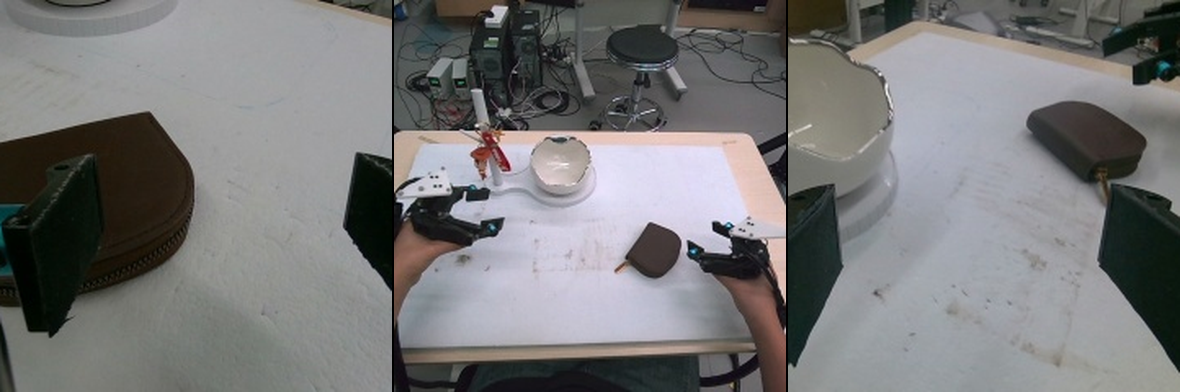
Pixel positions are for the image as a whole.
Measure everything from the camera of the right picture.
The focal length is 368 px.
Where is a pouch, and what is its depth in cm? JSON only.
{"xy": [1086, 137], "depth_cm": 35.5}
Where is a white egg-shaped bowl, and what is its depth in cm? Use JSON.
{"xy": [795, 108], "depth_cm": 31.0}
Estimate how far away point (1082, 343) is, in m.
0.225
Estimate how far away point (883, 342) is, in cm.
21.8
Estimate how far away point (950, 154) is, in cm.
36.7
